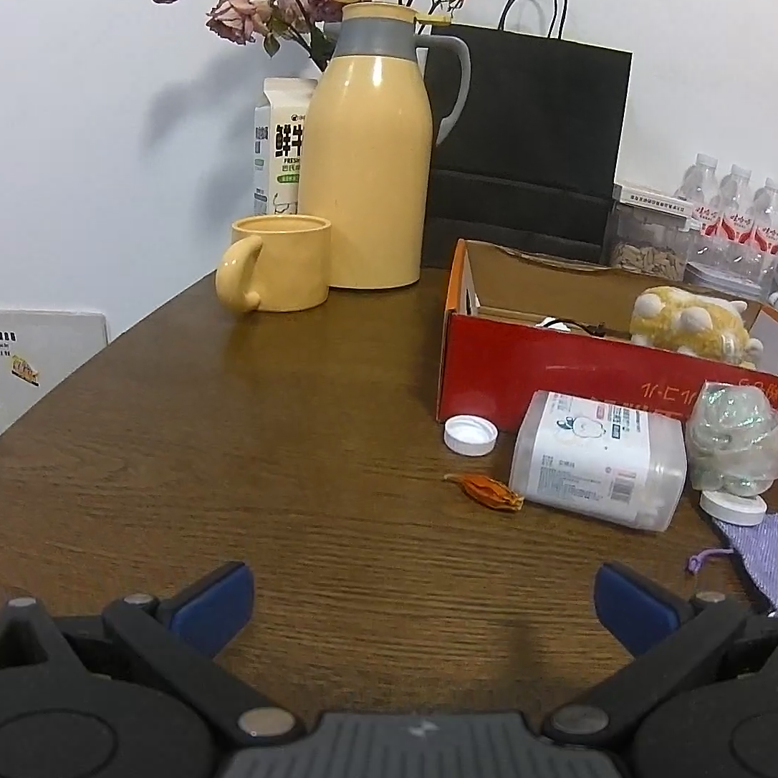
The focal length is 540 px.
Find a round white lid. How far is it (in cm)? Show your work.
Pixel: (470, 435)
Edges: (444, 435), (496, 435)
Size in pixels = 496 - 444 = 52 px
True size: about 3.0 cm
Distance from the camera = focal length * true size / size in pixels = 540 * 3.0 / 52 = 31.2 cm
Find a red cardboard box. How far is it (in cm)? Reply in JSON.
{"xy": [498, 357], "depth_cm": 29.4}
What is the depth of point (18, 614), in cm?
7.2
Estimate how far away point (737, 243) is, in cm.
66.3
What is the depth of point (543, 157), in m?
0.587
